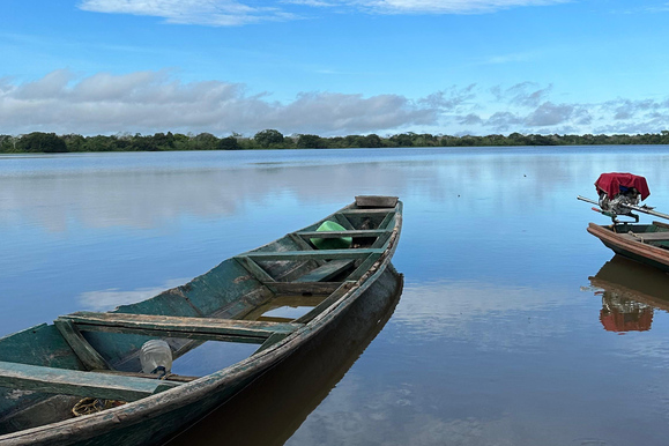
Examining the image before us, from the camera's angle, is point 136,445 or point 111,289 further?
point 111,289

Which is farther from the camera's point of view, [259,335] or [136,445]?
[259,335]

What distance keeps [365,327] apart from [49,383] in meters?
4.23

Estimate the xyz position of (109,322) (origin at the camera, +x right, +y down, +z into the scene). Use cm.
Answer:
(-207, 92, 540)

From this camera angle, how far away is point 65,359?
5.26 m

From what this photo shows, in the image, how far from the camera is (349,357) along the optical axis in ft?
21.7

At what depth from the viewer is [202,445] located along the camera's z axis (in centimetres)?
481

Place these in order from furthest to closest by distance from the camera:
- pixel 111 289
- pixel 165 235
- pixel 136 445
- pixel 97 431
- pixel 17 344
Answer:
pixel 165 235 → pixel 111 289 → pixel 17 344 → pixel 136 445 → pixel 97 431

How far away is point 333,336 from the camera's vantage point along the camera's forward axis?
6863mm

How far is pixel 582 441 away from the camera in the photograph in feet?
14.7

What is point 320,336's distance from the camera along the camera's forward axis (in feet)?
21.2

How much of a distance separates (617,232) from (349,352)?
6.96m

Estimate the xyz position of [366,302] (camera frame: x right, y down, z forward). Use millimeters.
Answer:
(453, 1106, 8026)

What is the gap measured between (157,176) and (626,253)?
115 feet

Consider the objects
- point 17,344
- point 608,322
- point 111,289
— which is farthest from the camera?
point 111,289

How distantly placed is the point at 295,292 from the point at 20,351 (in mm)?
4195

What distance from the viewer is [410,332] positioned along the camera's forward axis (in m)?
7.39

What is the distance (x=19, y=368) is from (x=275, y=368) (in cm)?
226

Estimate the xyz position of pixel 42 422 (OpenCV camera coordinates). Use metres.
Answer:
(-2.25, 1.54, 4.54)

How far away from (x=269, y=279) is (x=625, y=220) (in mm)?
9439

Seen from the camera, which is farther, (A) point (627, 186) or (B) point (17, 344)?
(A) point (627, 186)

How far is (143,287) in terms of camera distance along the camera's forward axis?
1009cm

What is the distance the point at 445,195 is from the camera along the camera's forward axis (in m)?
23.9
